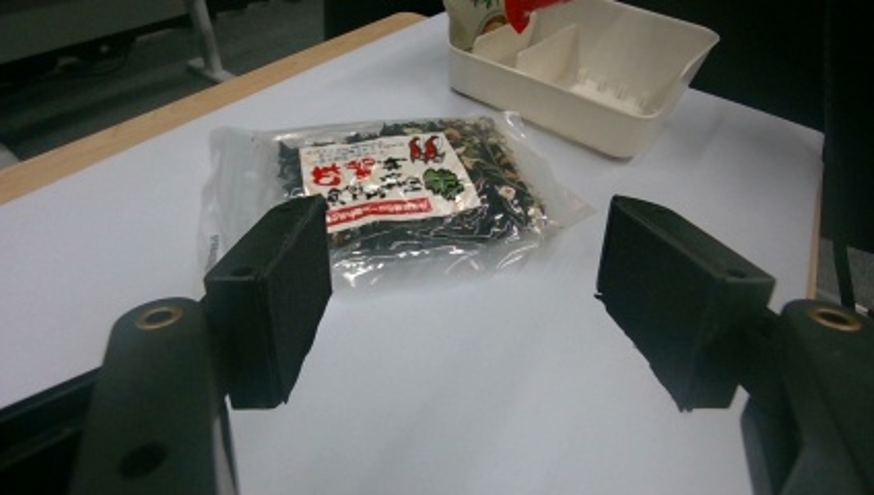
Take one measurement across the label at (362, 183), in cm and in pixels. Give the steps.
Actual span ≈ 11.6 cm
Edges: (306, 191), (461, 169)
Span in the image = sqrt((461 - 306)^2 + (191 - 169)^2) = 157 px
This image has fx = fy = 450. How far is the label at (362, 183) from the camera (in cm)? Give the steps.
Depth = focal length * actual span / span in the image = 450 * 11.6 / 157 = 33.2 cm
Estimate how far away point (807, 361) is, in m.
0.06
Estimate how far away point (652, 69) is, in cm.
47.3
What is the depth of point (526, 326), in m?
0.28
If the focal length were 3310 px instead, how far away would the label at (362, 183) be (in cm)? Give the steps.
Depth = focal length * actual span / span in the image = 3310 * 11.6 / 157 = 244.6 cm
